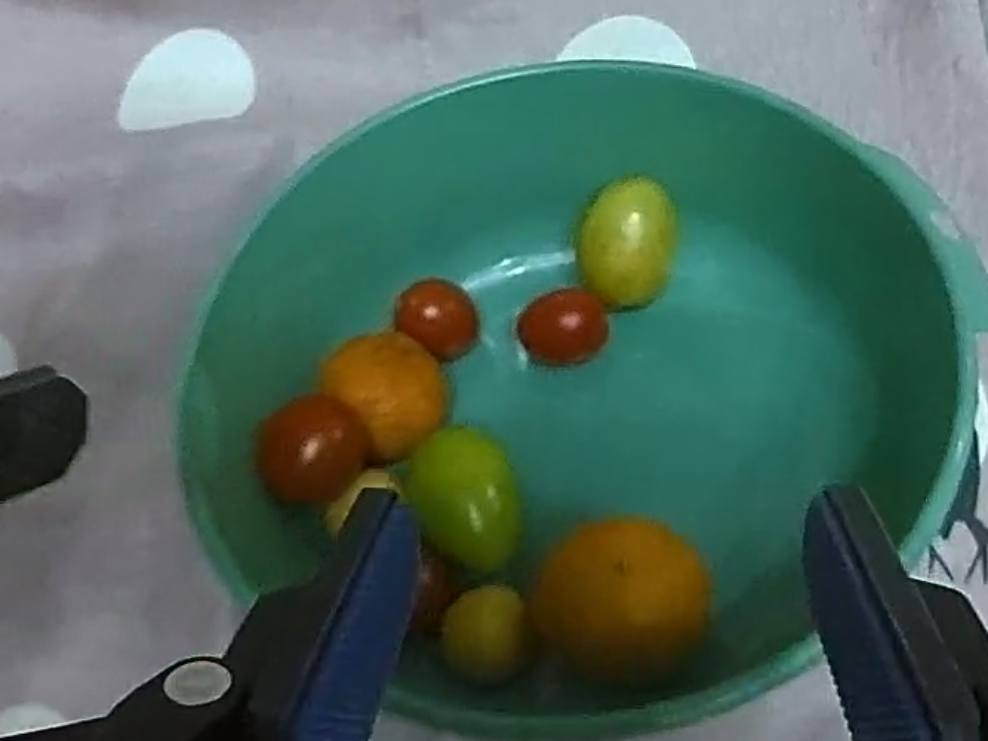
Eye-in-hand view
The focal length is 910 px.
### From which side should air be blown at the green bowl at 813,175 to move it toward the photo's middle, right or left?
right

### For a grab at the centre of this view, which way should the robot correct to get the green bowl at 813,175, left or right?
right

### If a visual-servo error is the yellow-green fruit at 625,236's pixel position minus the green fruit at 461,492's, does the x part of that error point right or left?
right

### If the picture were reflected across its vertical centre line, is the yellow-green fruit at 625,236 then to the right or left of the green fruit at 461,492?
left

